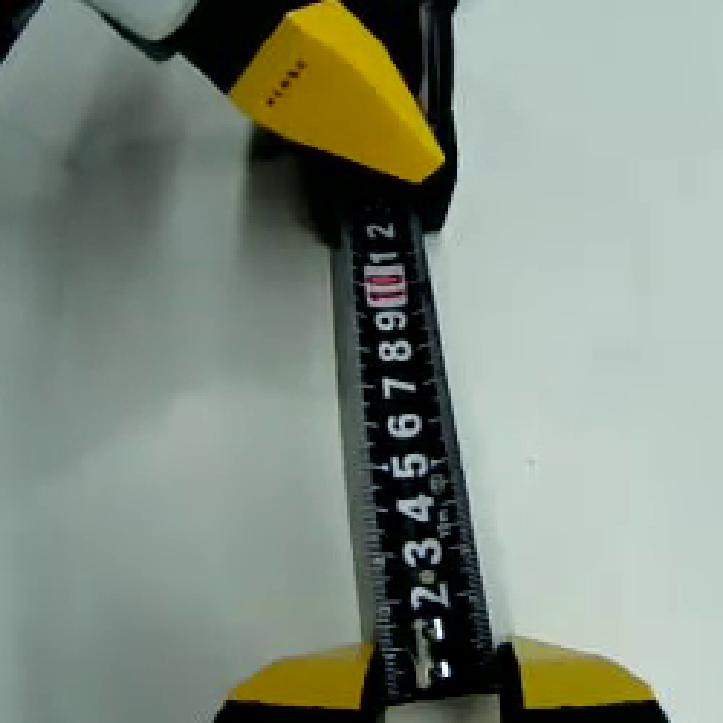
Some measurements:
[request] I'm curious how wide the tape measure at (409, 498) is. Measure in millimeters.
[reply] 23 mm
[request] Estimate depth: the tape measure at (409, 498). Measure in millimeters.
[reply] 125 mm
